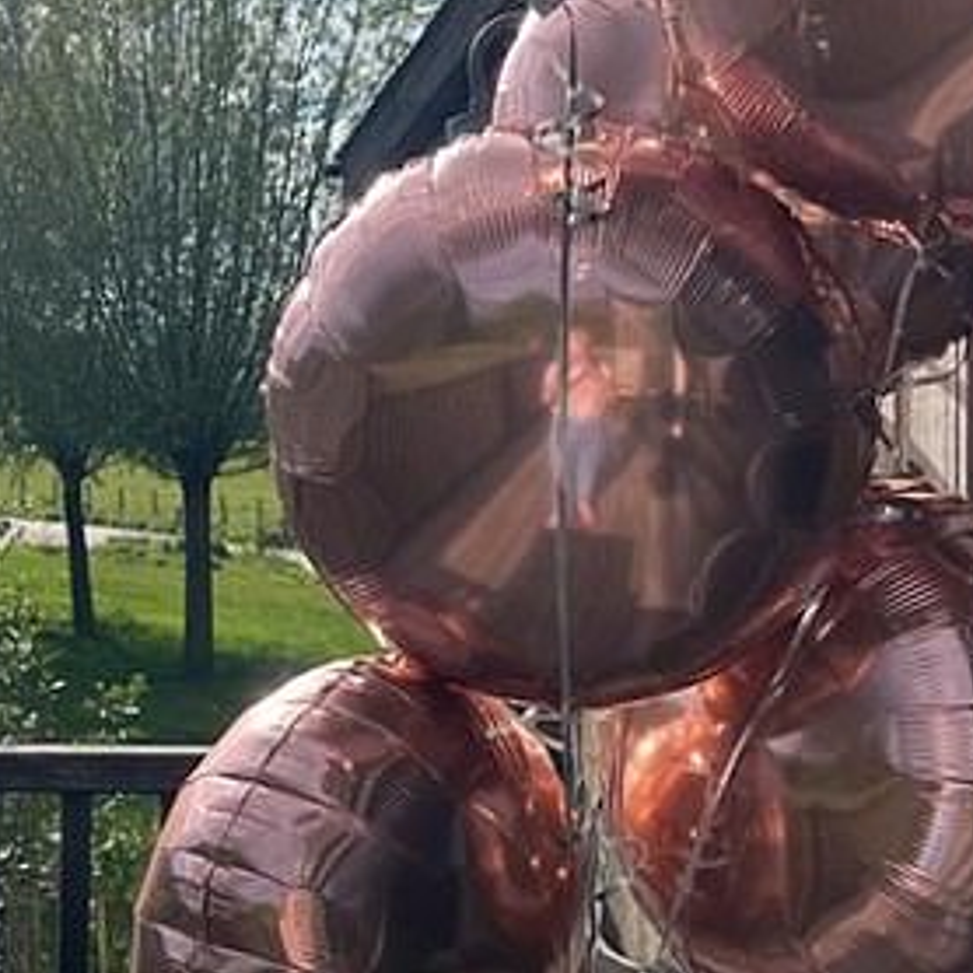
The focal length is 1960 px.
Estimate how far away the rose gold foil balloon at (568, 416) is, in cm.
92.9
